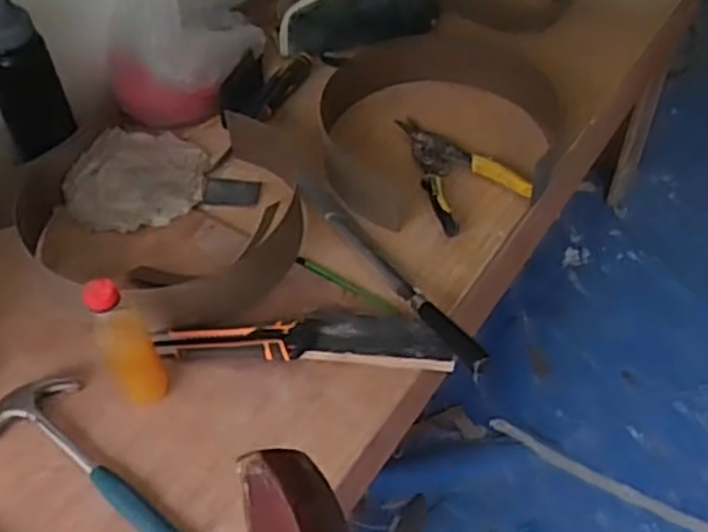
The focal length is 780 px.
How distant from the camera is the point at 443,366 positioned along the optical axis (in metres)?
0.853

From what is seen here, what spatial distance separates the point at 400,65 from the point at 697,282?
1.030 metres

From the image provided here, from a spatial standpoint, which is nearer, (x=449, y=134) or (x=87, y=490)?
(x=87, y=490)

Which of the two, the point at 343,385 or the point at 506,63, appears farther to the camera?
the point at 506,63

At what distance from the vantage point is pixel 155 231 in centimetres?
101.7

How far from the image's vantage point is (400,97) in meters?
1.186

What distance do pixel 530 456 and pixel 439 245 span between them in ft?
2.101

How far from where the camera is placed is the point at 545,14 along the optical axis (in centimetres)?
134.4

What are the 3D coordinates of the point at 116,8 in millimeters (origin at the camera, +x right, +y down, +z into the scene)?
(-315, -342, 1059)

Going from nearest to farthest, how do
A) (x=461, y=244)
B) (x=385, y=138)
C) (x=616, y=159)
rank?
(x=461, y=244) → (x=385, y=138) → (x=616, y=159)

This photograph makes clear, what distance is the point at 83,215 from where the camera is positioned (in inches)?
40.32

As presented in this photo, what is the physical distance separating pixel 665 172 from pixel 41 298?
1613 mm

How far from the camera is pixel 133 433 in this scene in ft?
2.759

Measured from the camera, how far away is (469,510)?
145.3cm

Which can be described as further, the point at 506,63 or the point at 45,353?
the point at 506,63

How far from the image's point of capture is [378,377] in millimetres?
847

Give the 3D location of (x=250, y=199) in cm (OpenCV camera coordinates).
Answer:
(-13.8, -9.0, 106.3)

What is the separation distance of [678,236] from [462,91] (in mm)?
965

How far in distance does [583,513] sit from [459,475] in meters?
0.238

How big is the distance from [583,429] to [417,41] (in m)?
0.796

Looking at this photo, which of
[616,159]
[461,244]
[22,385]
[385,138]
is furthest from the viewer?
[616,159]

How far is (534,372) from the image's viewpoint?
1.604 metres

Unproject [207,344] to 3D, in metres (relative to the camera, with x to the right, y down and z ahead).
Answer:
(-0.162, 0.087, 0.885)
